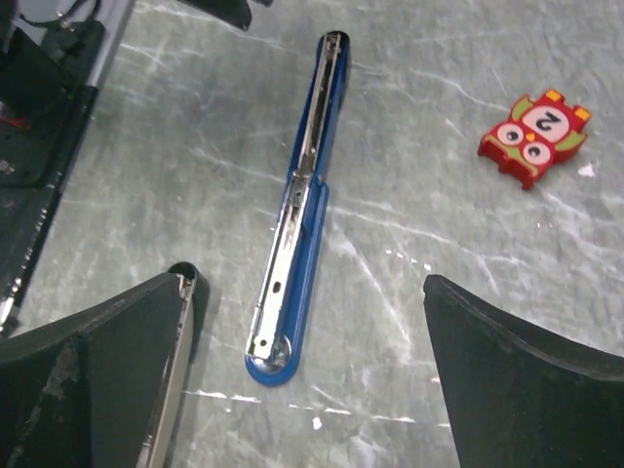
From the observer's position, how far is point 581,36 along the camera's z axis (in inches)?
13.63

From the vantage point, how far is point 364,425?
0.876 ft

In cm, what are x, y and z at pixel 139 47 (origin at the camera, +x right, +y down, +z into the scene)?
(-18.1, -19.6, 44.3)

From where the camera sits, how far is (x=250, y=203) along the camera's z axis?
1.130 feet

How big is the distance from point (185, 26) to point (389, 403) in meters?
0.410

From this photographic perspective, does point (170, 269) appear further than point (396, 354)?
Yes

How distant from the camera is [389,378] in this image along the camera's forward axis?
0.902 ft

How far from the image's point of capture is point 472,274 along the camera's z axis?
0.951 ft

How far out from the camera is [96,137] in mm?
405

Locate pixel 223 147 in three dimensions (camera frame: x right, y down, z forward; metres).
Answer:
(-0.077, -0.076, 0.371)

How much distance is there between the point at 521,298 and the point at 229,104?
0.952 feet

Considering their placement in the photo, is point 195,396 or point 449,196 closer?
point 195,396

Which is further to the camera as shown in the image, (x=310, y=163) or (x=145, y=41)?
(x=145, y=41)

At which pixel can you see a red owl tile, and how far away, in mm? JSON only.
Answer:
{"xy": [534, 136], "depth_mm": 299}

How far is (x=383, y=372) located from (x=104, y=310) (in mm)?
210

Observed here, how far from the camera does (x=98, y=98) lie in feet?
1.392

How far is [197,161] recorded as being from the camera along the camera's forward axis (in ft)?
1.217

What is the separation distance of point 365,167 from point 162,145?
18.7 centimetres
